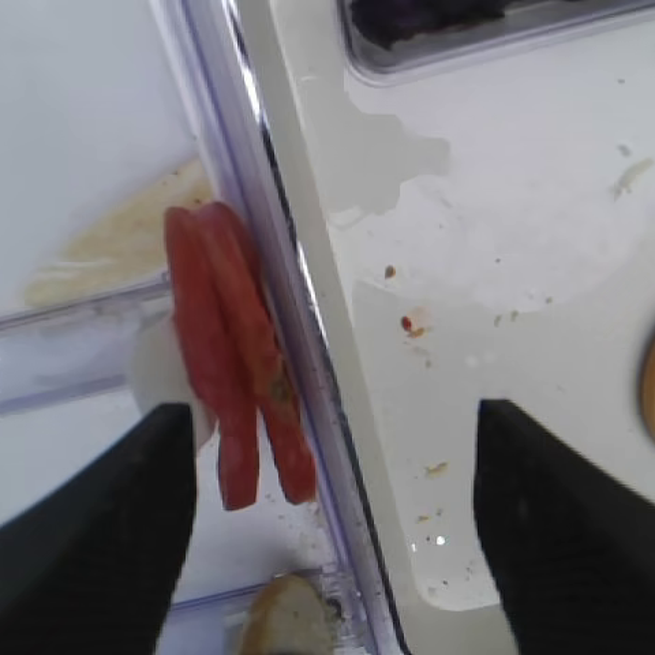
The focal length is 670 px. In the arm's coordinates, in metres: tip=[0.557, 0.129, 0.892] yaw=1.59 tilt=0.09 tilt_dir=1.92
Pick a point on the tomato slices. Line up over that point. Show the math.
Tomato slices: pixel (235, 369)
Going straight down, the gripper lands at: (304, 272)
Error right in the image ≈ -0.021 m
Error up in the image ≈ -0.014 m
Image right, in the arm's axes = (cos(yaw), sin(yaw)) = (cos(1.59), sin(1.59)) = (-0.019, 1.000)
Image up, in the arm's axes = (-sin(yaw), cos(yaw)) = (-1.000, -0.019)
Move = error right · image right + error up · image up = -0.021 · (-0.019, 1.000) + (-0.014) · (-1.000, -0.019) = (0.014, -0.021) m
New position = tip + move = (0.557, 0.129) + (0.014, -0.021) = (0.571, 0.108) m
Length of the move = √(0.014² + (-0.021)²) = 0.025 m
Lined up before moving (within 0.02 m)? 0.025 ≥ 0.02, so no
